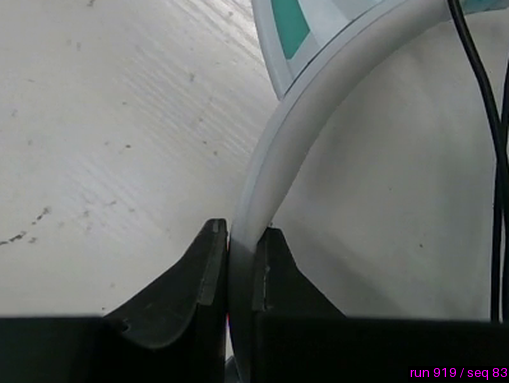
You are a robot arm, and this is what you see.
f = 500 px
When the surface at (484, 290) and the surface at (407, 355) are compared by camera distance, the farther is the surface at (484, 290).
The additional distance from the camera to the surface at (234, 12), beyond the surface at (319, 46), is 5.9 centimeters.
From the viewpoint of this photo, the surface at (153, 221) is 20.8 centimeters away.
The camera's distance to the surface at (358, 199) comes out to 19.3 centimeters.
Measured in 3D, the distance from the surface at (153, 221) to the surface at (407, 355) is 18.2 centimeters.
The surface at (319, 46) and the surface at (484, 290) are 12.0 centimeters apart.
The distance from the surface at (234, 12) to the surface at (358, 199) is 8.6 centimeters.
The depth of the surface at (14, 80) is 20.9 centimeters.
